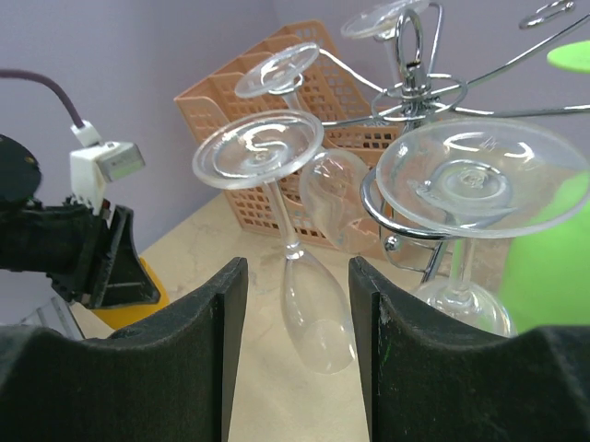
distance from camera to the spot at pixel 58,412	1.5 inches
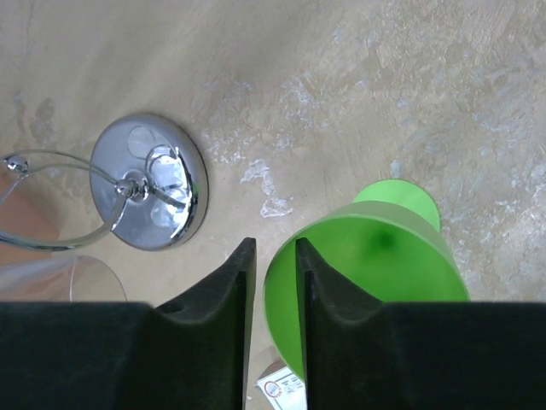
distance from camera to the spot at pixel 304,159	11.8 inches
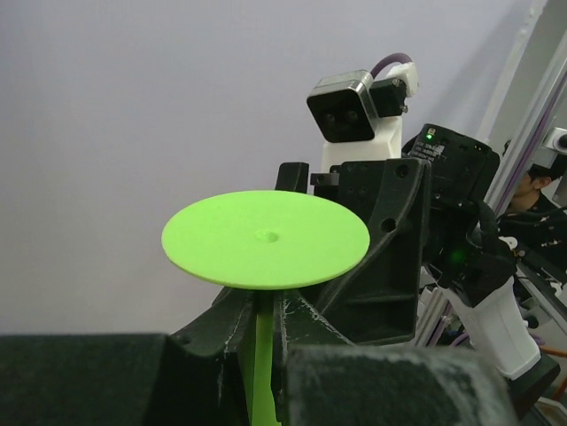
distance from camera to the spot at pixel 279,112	23.5 inches
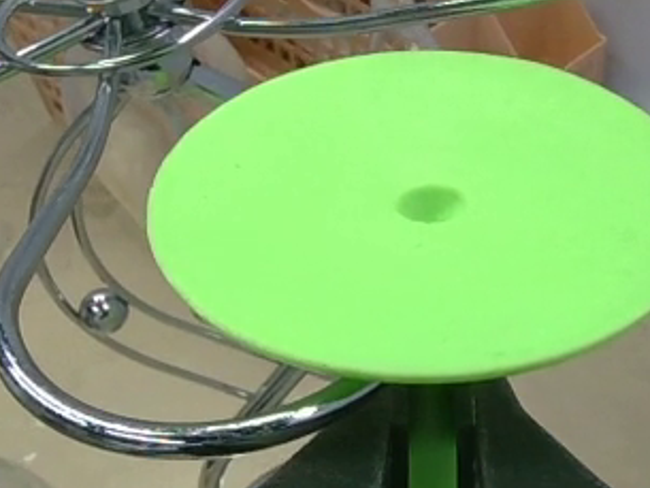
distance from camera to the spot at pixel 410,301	3.8 inches
